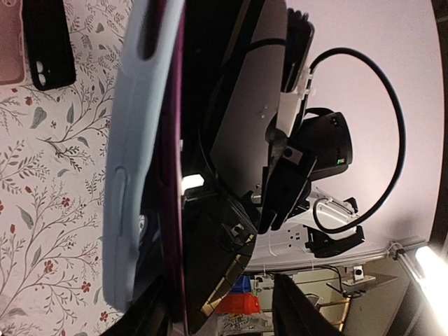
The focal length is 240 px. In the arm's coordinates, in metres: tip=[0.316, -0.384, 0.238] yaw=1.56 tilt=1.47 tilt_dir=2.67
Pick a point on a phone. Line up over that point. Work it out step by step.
Phone: at (47, 38)
Where the gripper would land: left of the image
Gap right in the image ≈ -0.080 m, ignoring height (the point only appears right of the landing spot because of the viewpoint)
Gap up in the image ≈ 0.257 m
Image right, in the arm's axes = (cos(yaw), sin(yaw)) = (cos(1.56), sin(1.56)) = (0.011, 1.000)
Image up, in the arm's axes = (-sin(yaw), cos(yaw)) = (-1.000, 0.011)
Move = gap right × image right + gap up × image up = -0.080 × (0.011, 1.000) + 0.257 × (-1.000, 0.011) = (-0.258, -0.077) m
Goal = tip + move = (0.316, -0.384) + (-0.258, -0.077) = (0.058, -0.461) m
Distance to move = √((-0.258)² + (-0.077)²) = 0.269 m
Already lined up (within 0.02 m)? 0.269 ≥ 0.02, so no
